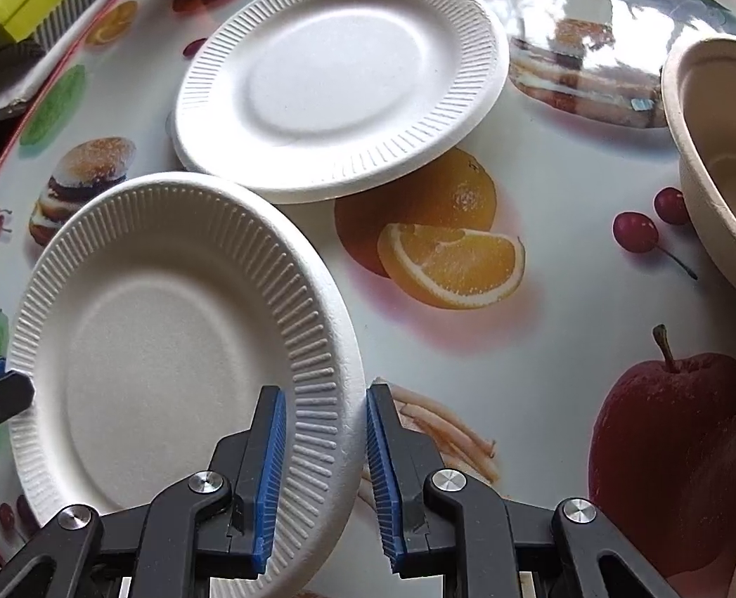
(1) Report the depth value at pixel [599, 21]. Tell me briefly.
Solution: About 186 mm.
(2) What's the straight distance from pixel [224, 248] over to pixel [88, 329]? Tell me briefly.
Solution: I'd say 78 mm.
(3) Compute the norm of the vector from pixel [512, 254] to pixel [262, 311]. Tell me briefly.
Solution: approx 91 mm
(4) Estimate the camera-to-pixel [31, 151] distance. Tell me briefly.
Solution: I'd say 258 mm.
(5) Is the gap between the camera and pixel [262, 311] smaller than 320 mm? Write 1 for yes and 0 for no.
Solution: 1
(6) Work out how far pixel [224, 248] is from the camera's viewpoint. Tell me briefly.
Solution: Depth: 141 mm.
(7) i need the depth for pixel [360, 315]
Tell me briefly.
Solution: 157 mm, roughly.
